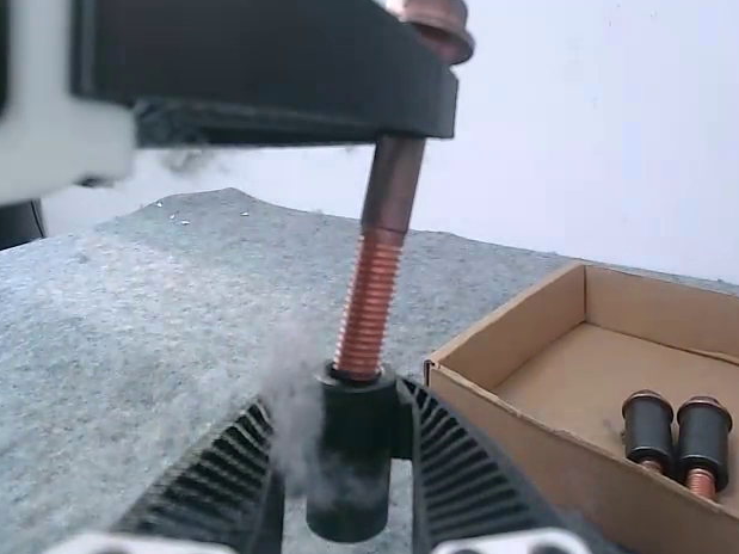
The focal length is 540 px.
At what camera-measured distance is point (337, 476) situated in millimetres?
108

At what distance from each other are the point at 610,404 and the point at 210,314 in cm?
25.9

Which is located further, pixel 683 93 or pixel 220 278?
pixel 220 278

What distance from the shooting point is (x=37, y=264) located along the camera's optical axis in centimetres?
50.0

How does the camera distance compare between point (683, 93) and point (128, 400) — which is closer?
point (128, 400)

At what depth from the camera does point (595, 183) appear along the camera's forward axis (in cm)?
40.8

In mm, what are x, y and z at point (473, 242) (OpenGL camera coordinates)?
(94, 31, -482)

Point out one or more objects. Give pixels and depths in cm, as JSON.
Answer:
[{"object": "sleeve", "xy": [351, 472], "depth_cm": 10.8}]

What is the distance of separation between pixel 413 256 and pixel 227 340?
18.4 cm

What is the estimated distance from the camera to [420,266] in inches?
17.21

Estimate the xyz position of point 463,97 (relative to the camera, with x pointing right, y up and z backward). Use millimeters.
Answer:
(79, 151, -449)

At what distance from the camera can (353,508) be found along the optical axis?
0.363ft

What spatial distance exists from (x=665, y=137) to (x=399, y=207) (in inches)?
13.67

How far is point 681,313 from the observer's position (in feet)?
0.94

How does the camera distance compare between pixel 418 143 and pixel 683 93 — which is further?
pixel 683 93

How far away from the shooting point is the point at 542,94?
41.0 cm

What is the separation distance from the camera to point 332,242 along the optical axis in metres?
0.51

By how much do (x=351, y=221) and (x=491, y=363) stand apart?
33.0cm
